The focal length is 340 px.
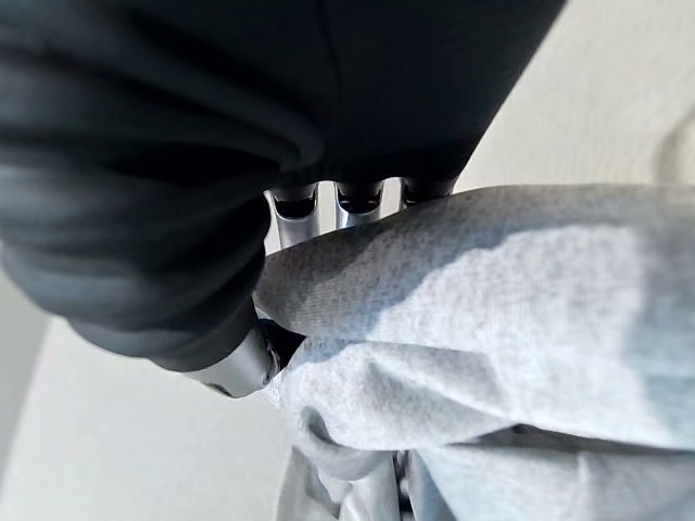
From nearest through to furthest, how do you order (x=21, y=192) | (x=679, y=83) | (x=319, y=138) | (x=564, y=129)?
(x=21, y=192)
(x=319, y=138)
(x=679, y=83)
(x=564, y=129)

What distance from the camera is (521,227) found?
80 millimetres

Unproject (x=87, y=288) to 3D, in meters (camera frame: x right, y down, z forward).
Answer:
(-0.045, 0.002, 0.063)

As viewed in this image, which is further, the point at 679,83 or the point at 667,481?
the point at 679,83

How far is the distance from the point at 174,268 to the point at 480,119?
0.07m

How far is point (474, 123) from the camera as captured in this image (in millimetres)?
82

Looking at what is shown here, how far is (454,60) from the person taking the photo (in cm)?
6.1

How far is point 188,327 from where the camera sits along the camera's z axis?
7.3 centimetres

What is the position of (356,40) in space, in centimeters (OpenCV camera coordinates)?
(0.4, -3.7, 5.3)

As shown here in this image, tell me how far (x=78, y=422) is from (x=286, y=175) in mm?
423

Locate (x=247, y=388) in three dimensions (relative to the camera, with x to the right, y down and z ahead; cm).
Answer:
(-2.7, 3.5, 10.8)

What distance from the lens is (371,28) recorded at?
5.2cm

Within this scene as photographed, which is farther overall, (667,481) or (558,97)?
(558,97)

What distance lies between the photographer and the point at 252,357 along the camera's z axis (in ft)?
0.33

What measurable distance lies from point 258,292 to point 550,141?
0.922ft

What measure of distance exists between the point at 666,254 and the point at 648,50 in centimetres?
26.8

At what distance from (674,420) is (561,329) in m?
0.03

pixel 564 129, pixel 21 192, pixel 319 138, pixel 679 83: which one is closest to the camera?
pixel 21 192

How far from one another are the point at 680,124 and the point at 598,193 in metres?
0.21

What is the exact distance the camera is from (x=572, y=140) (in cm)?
25.9

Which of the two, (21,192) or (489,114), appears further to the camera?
(489,114)

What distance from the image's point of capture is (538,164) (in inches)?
10.92

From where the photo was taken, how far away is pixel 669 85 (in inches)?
8.47
